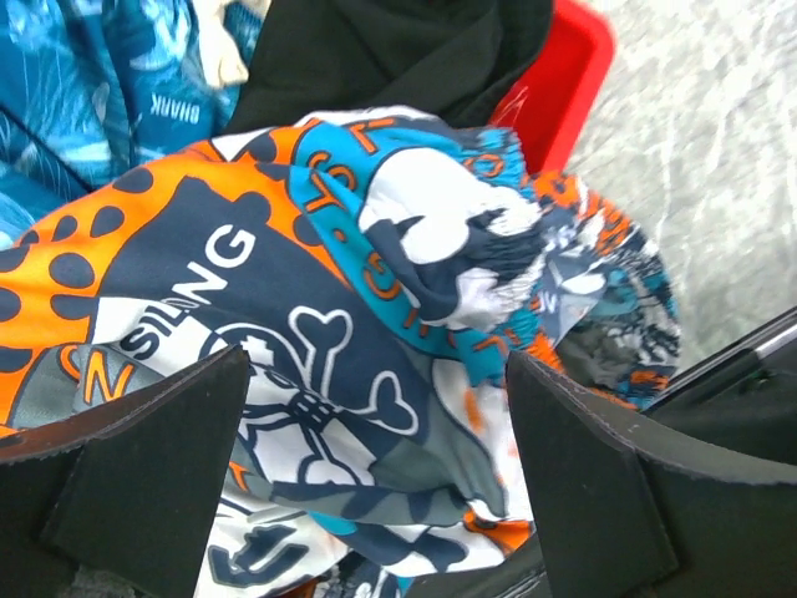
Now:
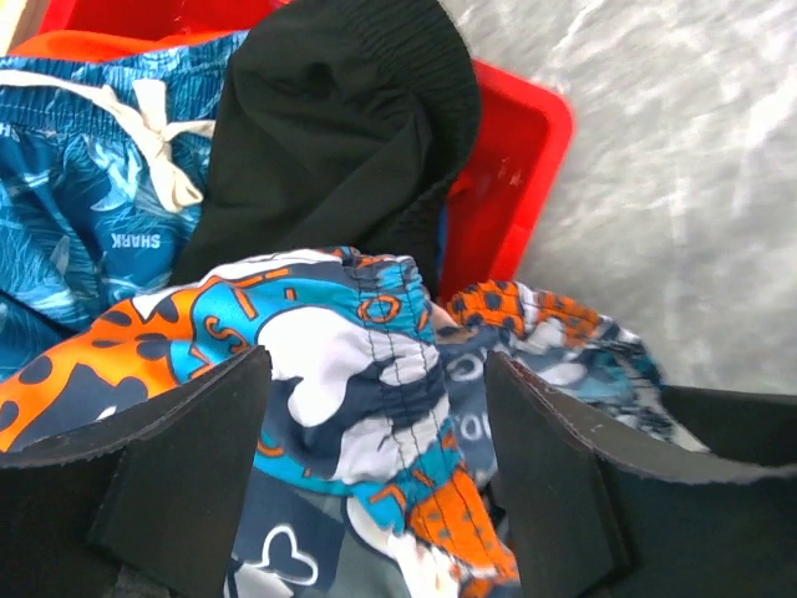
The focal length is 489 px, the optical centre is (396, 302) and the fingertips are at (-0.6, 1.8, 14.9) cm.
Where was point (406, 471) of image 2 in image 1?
[501, 326]
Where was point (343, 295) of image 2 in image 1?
[448, 150]
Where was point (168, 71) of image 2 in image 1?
out of view
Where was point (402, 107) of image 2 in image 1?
[479, 0]
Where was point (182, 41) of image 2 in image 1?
out of view
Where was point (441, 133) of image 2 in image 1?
[509, 32]
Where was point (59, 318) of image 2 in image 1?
[90, 175]
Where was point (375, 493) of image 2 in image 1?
[479, 341]
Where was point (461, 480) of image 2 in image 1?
[541, 342]
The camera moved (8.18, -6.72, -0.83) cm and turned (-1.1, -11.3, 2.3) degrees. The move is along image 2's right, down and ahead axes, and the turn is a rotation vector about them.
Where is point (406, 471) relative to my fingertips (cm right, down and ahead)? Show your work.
Same point in image 1: (501, 326)
Lens distortion: small
Without the rotation = (501, 326) rotated by (1.1, 11.3, -2.3) degrees = (608, 311)
Shift in x = 608 - 406 = 202 px
Pixels from centre = 608 - 396 = 212 px
Depth = (focal length * move right - pixels from centre * move ahead) / shift = (489 * 8.18 - 212 * (-0.83)) / 202 = (4000.02 - (-175.96)) / 202 = 4175.98 / 202 = 20.7 cm
Right of the camera = (x - centre x) * depth / focal length = (406 - 396) * 20.7 / 489 = 0.4 cm
Down from the camera = (y - centre y) * depth / focal length = (471 - 302) * 20.7 / 489 = 7.2 cm
Offset = (right, down, depth) - fingertips = (0.4, 7.2, 20.7) - (-0.6, 1.8, 14.9) = (1.0, 5.4, 5.8) cm
If I closed now, would that point be between the fingertips? no
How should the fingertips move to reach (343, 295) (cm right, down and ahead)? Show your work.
Same point in image 1: (448, 150)
Lens distortion: small
Without the rotation = (448, 150) rotated by (1.1, 11.3, -2.3) degrees = (543, 129)
Shift in x = 543 - 343 = 200 px
Pixels from centre = 543 - 396 = 147 px
Depth = (focal length * move right - pixels from centre * move ahead) / shift = (489 * 8.18 - 147 * (-0.83)) / 200 = (4000.02 - (-122.01)) / 200 = 4122.03 / 200 = 20.6 cm
Right of the camera = (x - centre x) * depth / focal length = (343 - 396) * 20.6 / 489 = -2.2 cm
Down from the camera = (y - centre y) * depth / focal length = (295 - 302) * 20.6 / 489 = -0.3 cm
Offset = (right, down, depth) - fingertips = (-2.2, -0.3, 20.6) - (-0.6, 1.8, 14.9) = (-1.6, -2.1, 5.7) cm
If I closed now, would that point be between the fingertips? no
